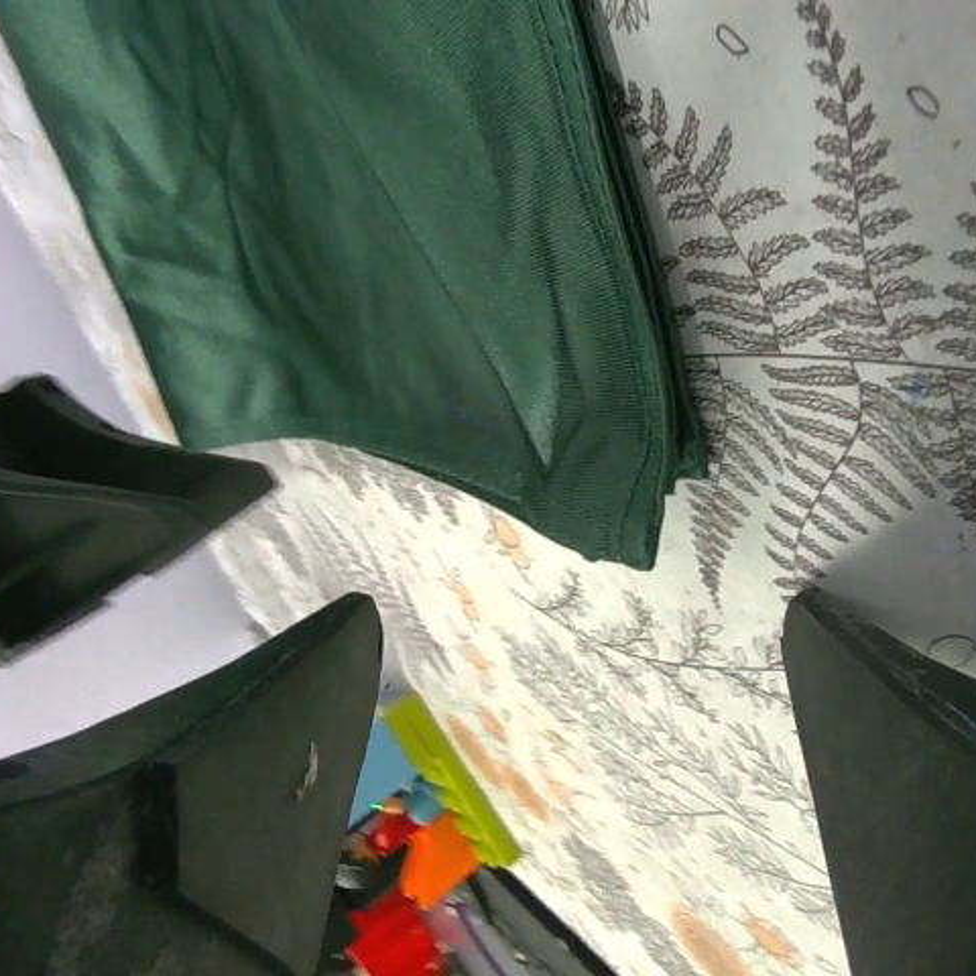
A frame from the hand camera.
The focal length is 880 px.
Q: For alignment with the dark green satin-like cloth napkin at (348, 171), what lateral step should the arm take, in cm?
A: Close to 4.9cm left.
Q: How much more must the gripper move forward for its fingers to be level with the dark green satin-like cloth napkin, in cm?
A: Approximately 8.7cm.
